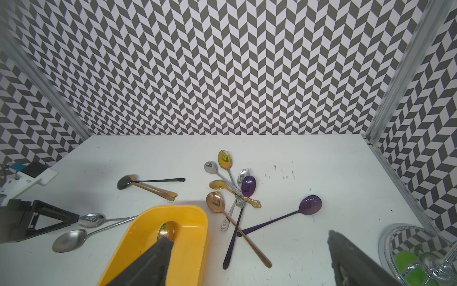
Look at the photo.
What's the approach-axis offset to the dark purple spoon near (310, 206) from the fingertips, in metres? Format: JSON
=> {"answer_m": 0.223}
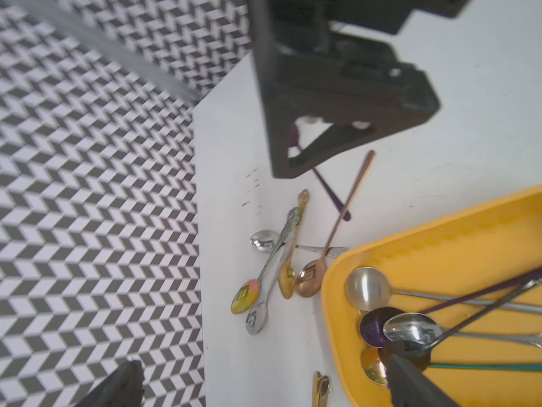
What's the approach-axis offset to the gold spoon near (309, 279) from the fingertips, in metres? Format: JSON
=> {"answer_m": 0.231}
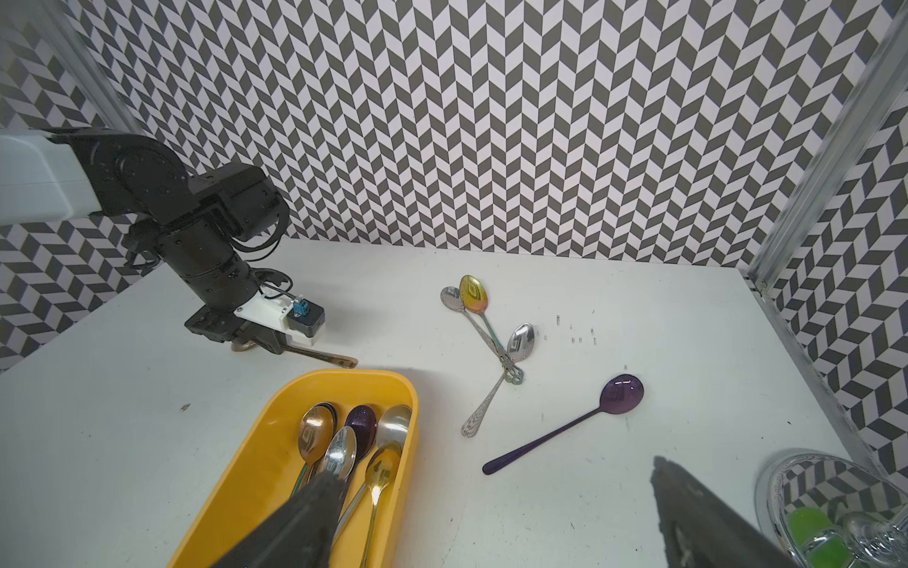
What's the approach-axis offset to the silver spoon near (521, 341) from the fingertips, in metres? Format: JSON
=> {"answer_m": 0.311}
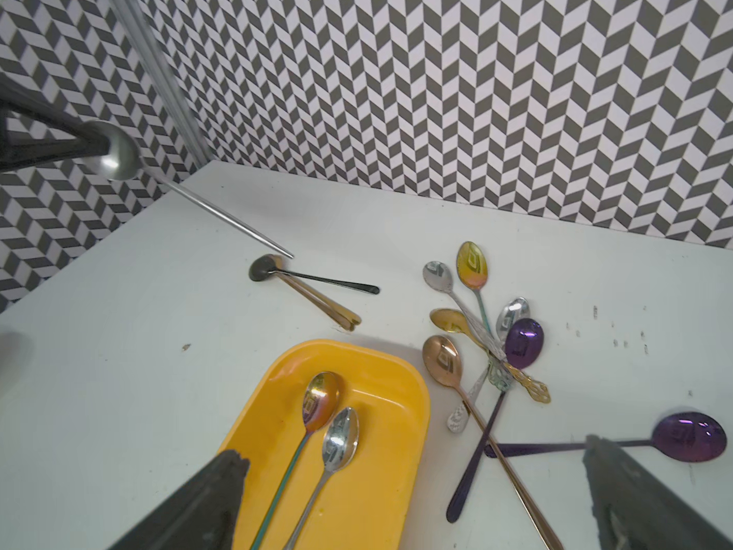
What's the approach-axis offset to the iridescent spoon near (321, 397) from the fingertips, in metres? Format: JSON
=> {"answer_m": 0.193}
